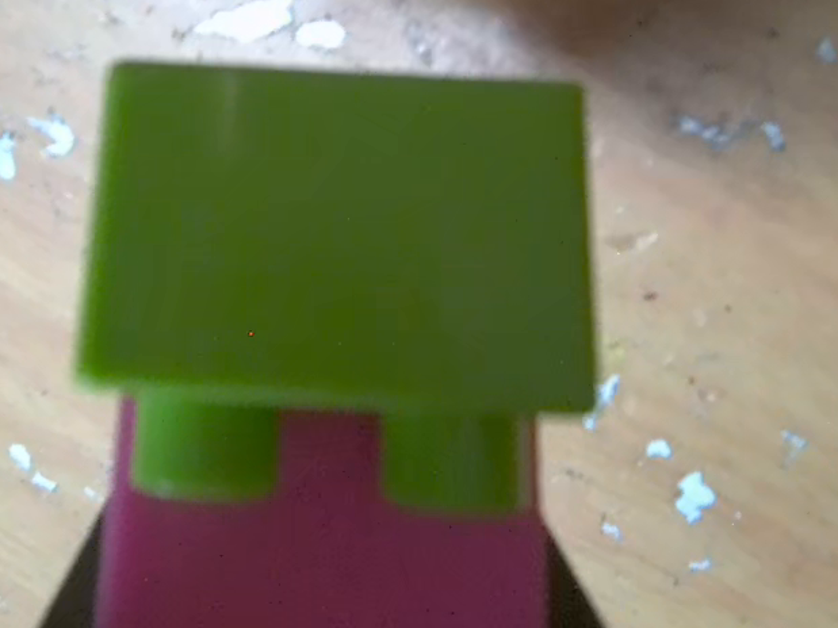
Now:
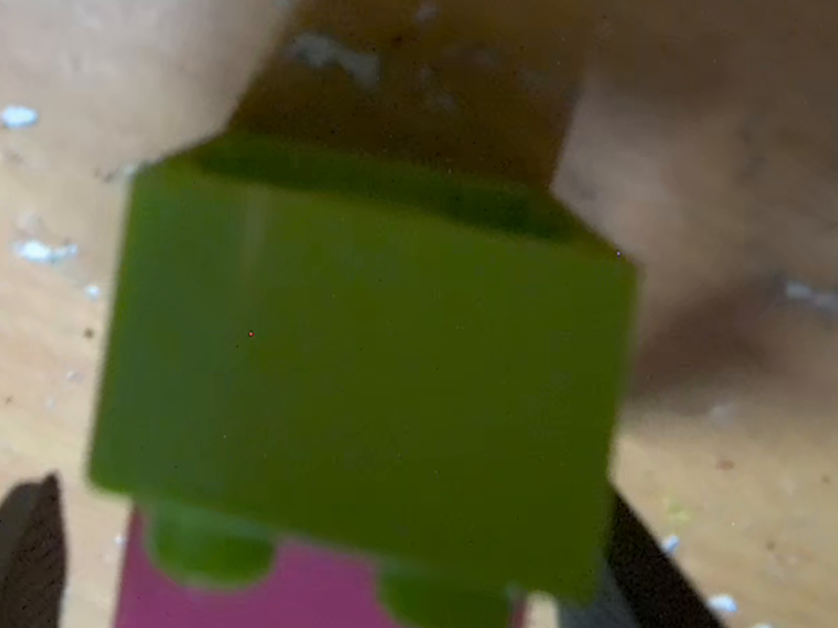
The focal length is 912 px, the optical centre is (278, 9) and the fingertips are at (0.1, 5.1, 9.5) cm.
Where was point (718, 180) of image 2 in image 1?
[625, 28]
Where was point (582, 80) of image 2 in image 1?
out of view
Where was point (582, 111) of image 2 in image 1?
out of view
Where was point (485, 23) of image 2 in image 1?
out of view
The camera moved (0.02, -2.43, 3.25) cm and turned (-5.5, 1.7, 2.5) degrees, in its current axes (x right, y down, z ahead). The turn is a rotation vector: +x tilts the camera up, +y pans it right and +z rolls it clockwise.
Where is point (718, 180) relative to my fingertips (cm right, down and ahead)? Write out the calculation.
Same point in image 1: (625, 28)
Lens distortion: small
Without the rotation = (625, 28) rotated by (5.5, -1.7, -2.5) degrees = (594, -74)
Parallax in y = -74 - 180 = -254 px
Pixels from centre = -74 - 9 = -83 px
Depth = (focal length · move down - pixels from centre · move ahead) / parallax = (912 · (-2.43) - (-83) · 3.25) / (-254) = (-2216.16 - (-269.75)) / (-254) = -1946.41 / (-254) = 7.7 cm
Right of the camera = (x - centre x) · depth / focal length = (718 - 278) · 7.7 / 912 = 3.7 cm
Down from the camera = (y - centre y) · depth / focal length = (180 - 9) · 7.7 / 912 = 1.4 cm
From the fingertips = (right, down, depth) - fingertips = (3.7, 1.4, 7.7) - (0.1, 5.1, 9.5) = (3.6, -3.7, -1.8) cm
Is that point where the fingertips would close? no
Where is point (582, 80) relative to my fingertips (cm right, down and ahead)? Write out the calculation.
Same point in image 1: out of view, so can't triangulate
Estimated depth ≈ 7.7 cm
Right of the camera = (x - centre x) · depth / focal length = (582 - 278) · 7.7 / 912 = 2.6 cm
Down from the camera = (y - centre y) · depth / focal length = (80 - 9) · 7.7 / 912 = 0.6 cm
From the fingertips = (right, down, depth) - fingertips = (2.6, 0.6, 7.7) - (0.1, 5.1, 9.5) = (2.5, -4.5, -1.8) cm
Is that point where the fingertips would close? no
